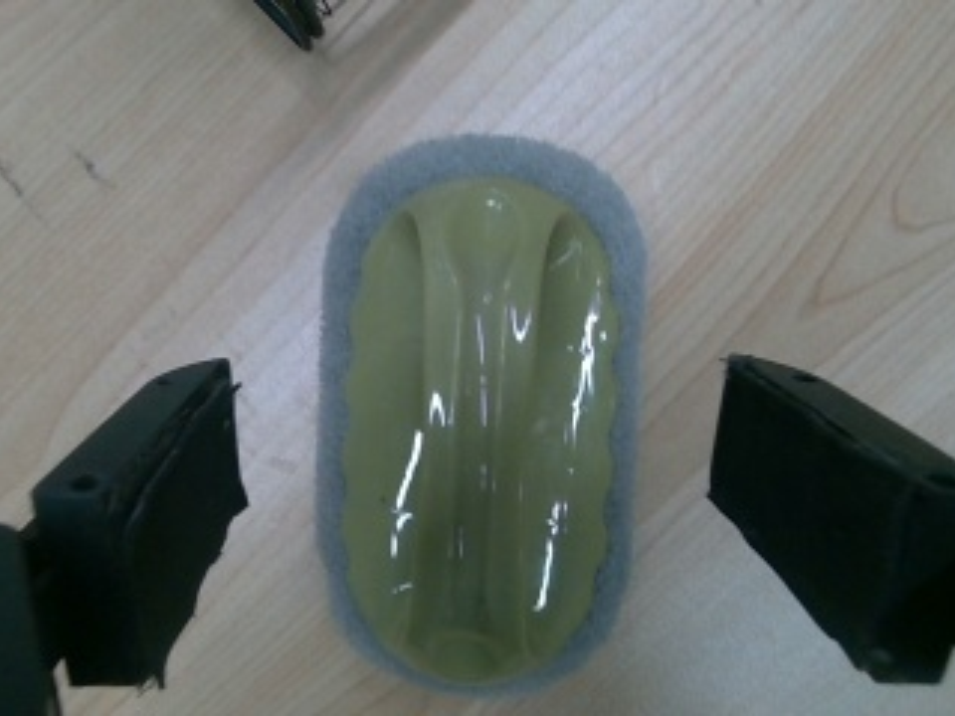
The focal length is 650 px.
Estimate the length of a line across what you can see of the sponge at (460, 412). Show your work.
Physical size ≈ 8.6 cm
Opposite edges: (320, 405), (633, 422)
Size in pixels = √((633 − 320)² + (422 − 405)²) = 313 px
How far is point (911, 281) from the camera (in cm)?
16.6
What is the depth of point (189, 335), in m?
0.187
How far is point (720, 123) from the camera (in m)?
0.172
